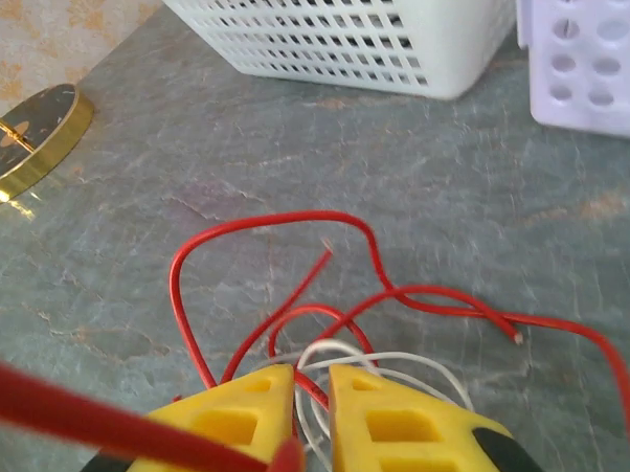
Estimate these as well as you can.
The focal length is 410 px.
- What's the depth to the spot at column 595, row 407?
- Around 0.128 meters
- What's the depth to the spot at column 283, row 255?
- Around 0.210 meters
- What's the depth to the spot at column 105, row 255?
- Around 0.267 meters
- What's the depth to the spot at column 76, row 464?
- Around 0.186 meters
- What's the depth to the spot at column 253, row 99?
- Around 0.306 meters
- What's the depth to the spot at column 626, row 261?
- Around 0.148 meters
